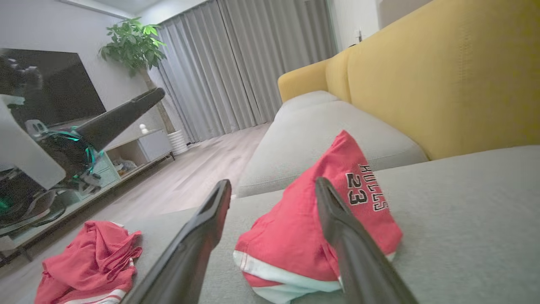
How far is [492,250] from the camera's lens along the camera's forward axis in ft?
0.63

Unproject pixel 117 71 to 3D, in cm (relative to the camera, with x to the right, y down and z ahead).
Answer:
(-210.5, -135.8, 281.1)

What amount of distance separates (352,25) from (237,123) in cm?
235.7

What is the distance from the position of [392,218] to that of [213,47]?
154.32 inches

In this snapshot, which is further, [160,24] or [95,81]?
[160,24]

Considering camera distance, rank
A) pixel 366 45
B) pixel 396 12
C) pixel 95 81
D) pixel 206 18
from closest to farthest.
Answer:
pixel 366 45 < pixel 396 12 < pixel 95 81 < pixel 206 18

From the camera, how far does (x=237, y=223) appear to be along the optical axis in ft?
1.20

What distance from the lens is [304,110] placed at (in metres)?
1.40

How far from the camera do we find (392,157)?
54.4cm

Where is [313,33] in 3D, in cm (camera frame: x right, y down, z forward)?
(65.5, -209.1, 315.3)

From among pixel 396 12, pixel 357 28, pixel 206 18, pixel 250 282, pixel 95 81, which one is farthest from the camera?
pixel 206 18

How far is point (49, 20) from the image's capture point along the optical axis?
2048 millimetres

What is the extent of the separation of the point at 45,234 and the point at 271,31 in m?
3.70

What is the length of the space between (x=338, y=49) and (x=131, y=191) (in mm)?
3293

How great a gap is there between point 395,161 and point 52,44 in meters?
3.29

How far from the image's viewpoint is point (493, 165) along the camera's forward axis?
0.32m

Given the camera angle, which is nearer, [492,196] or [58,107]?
[492,196]

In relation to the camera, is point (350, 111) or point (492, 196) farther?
point (350, 111)

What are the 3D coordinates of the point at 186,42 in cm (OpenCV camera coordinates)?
(-138.1, -210.9, 339.1)

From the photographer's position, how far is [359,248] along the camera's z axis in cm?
6.6

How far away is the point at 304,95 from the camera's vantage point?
238.4 cm

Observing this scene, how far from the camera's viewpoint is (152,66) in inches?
113.23

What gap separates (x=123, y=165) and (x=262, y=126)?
2052 millimetres
